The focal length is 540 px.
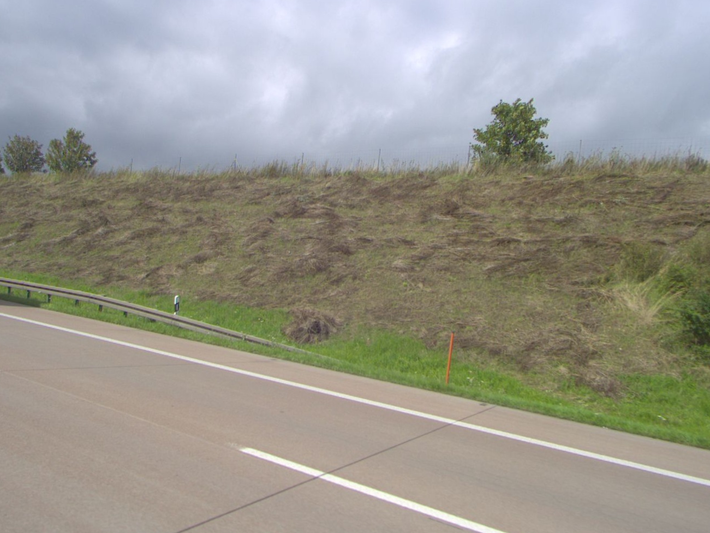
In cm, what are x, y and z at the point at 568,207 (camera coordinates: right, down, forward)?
(862, -226, 2285)

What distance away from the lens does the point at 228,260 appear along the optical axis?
23.9 metres

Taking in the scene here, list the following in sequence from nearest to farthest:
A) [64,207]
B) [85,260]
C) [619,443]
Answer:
[619,443], [85,260], [64,207]

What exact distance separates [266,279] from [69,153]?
3760 centimetres

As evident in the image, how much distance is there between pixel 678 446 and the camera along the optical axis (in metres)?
8.88

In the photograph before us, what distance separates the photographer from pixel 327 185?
101ft

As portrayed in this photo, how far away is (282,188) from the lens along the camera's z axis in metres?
31.0

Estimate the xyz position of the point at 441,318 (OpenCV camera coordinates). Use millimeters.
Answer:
(2736, 1595, 17368)

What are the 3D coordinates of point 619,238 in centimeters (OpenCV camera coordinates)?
(915, -89, 1959)

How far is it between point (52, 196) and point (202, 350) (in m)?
33.7

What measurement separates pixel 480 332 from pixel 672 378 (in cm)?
488

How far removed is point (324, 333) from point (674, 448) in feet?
34.5

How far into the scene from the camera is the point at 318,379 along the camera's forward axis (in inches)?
411

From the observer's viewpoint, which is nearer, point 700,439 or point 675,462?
point 675,462

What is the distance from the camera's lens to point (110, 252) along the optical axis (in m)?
27.4

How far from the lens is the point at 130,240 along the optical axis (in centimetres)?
2844

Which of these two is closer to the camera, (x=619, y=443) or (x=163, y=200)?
(x=619, y=443)

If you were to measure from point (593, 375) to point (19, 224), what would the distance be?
35.6 m

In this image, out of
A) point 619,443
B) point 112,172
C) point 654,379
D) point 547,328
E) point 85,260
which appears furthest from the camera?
point 112,172

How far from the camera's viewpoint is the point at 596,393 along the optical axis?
13358 mm

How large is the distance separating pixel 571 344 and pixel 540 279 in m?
3.71

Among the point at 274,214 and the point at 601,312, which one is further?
the point at 274,214

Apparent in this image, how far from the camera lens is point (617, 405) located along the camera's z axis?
12.7 meters
